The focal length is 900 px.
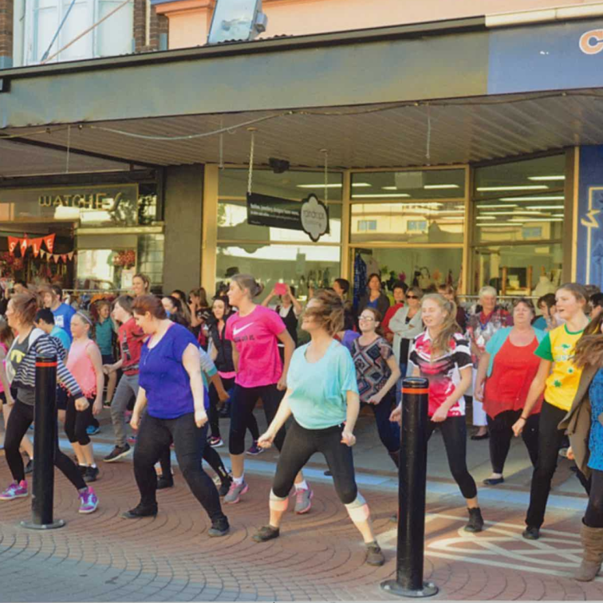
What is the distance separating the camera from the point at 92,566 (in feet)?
19.2

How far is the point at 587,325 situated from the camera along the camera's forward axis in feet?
20.1

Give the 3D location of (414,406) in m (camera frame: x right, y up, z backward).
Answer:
(0.69, -0.64, -5.48)

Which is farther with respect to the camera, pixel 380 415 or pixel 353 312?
pixel 353 312

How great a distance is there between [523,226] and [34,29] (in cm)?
1053

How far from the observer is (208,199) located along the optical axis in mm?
15750

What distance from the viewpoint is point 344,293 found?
1364cm

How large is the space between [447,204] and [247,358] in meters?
8.43

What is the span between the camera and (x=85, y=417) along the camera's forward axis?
8.32 m

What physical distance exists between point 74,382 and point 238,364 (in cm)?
141

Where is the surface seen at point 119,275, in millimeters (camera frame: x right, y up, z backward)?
(-3416, 486, -16875)

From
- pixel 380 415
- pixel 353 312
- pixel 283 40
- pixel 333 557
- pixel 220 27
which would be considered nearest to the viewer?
pixel 333 557

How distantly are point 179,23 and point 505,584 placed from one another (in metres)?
13.1

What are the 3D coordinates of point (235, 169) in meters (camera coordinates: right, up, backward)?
(-1.17, 2.34, -15.96)

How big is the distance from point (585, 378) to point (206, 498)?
2781mm

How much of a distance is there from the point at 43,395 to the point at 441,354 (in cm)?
299

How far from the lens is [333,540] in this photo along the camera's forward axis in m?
6.62

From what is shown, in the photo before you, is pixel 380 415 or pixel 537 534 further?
pixel 380 415

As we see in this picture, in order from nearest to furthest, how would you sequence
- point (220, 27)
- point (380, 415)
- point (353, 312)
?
point (380, 415), point (220, 27), point (353, 312)

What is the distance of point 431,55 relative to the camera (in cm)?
983

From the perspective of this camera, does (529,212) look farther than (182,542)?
Yes

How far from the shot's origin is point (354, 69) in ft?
33.5

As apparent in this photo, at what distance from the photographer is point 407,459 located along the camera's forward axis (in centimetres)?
545
